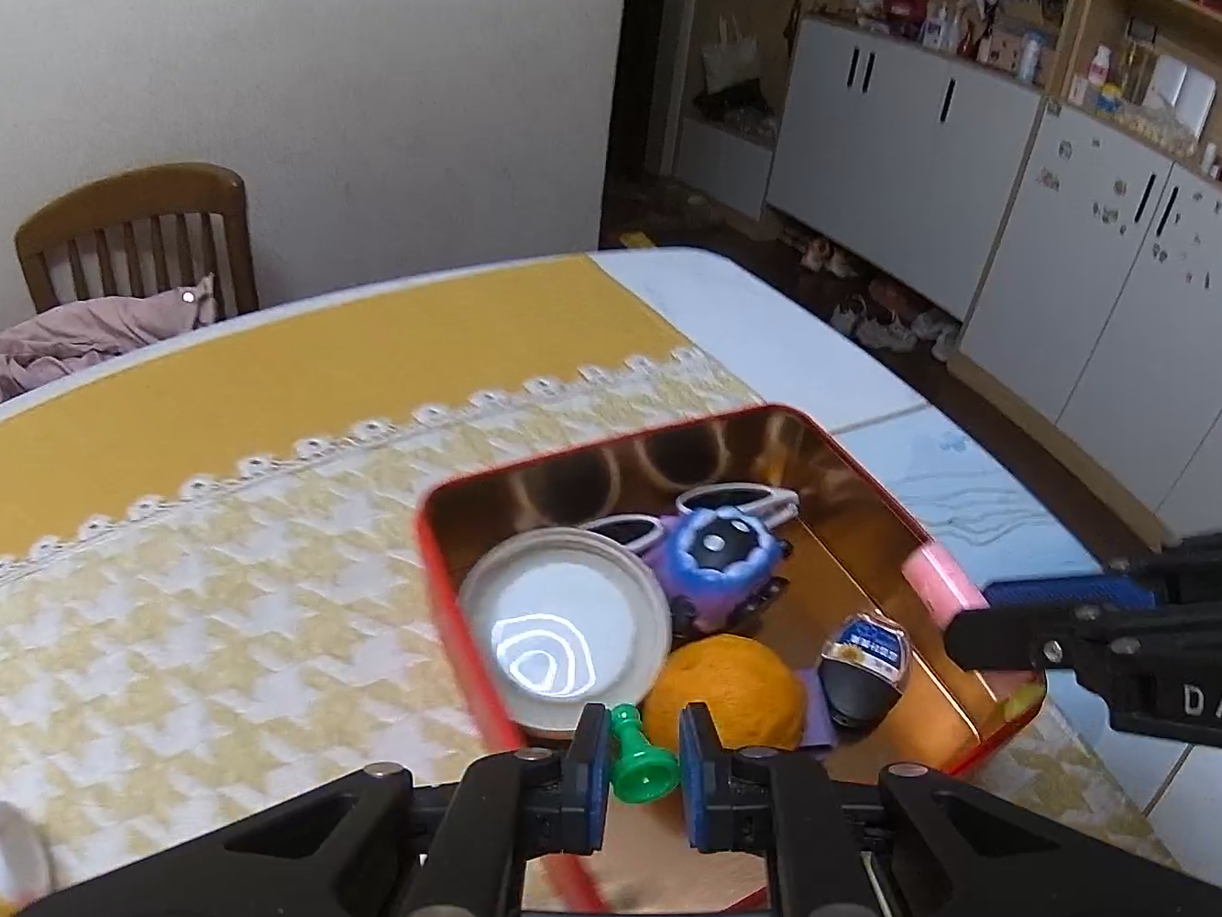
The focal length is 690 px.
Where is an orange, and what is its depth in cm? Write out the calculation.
Position in the image: (749, 689)
Edge pixels: (650, 693), (804, 690)
Size in the image = sqrt((804 - 650)^2 + (693 - 690)^2) = 154 px
Actual size: about 5.1 cm
Distance = focal length * actual size / size in the image = 690 * 5.1 / 154 = 22.9 cm
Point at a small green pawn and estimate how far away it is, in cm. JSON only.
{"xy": [642, 776], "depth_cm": 13.5}
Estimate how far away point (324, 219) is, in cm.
97.4
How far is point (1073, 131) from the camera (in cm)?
130.0
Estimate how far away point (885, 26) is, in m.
1.79
